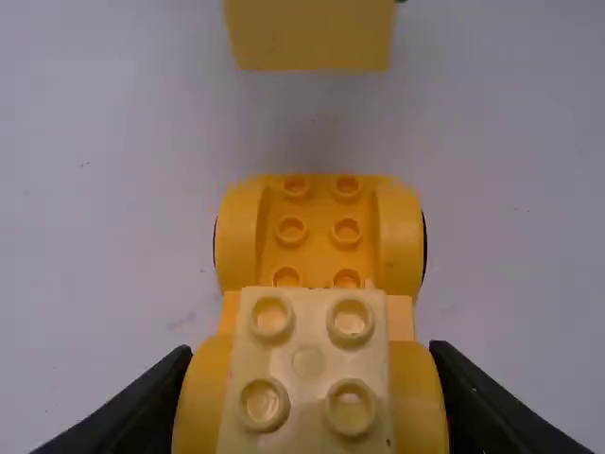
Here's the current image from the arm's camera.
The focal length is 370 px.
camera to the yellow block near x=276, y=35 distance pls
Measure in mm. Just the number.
86
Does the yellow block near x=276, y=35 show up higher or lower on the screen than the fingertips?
higher
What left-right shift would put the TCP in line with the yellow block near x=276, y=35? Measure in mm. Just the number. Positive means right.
-8
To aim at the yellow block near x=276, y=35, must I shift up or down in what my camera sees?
up
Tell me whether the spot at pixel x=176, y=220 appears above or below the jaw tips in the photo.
above
